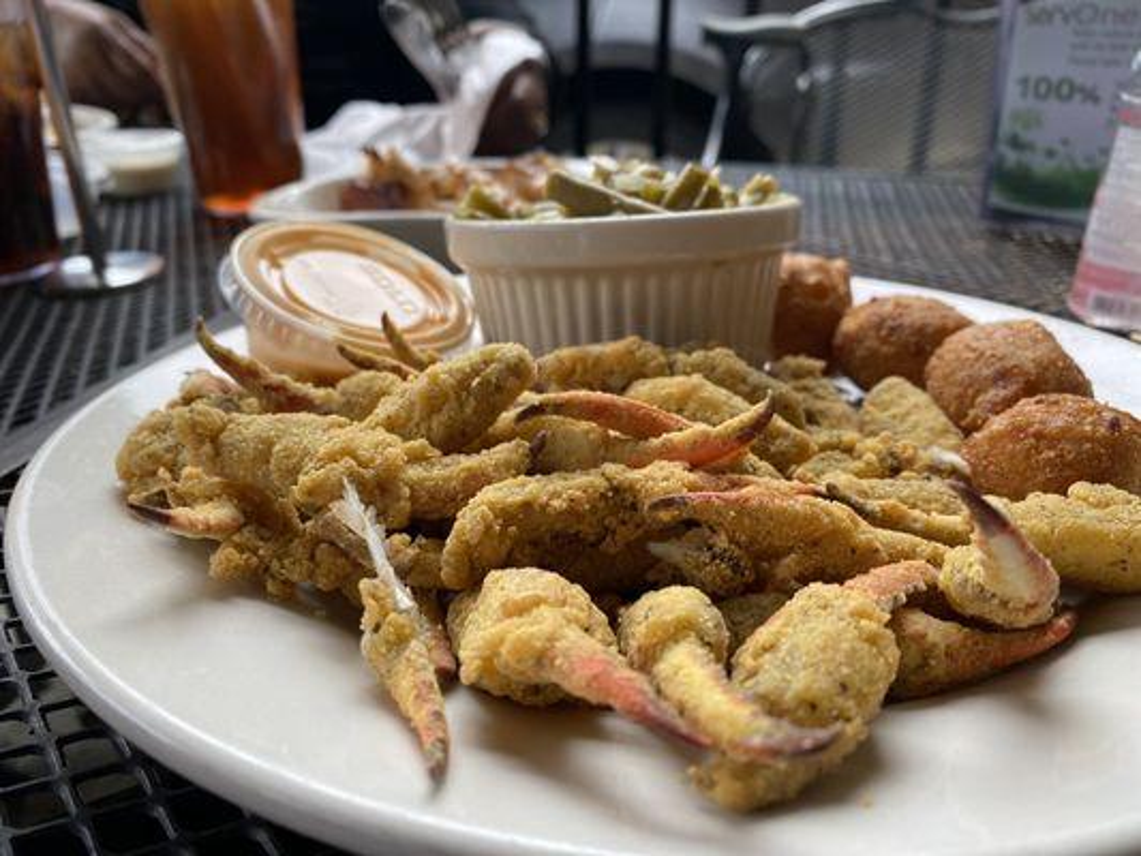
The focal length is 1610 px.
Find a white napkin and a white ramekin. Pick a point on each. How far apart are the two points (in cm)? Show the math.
White napkin: pixel (422, 118), depth ≈ 94.6 cm
White ramekin: pixel (628, 274), depth ≈ 40.8 cm
Offset across the image ≈ 17.5 cm
Depth offset = 94.6 - 40.8 = 53.8 cm
Distance = sqrt(offset across the image^2 + depth offset^2) = sqrt(17.5^2 + 53.8^2) = 56.6 cm
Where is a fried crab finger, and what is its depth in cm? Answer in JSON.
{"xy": [401, 640], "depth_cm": 26.6}
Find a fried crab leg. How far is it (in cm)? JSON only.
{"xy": [793, 531], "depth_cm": 28.7}
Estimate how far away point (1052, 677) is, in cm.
26.5
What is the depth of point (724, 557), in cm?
28.6
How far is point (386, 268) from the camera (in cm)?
47.0
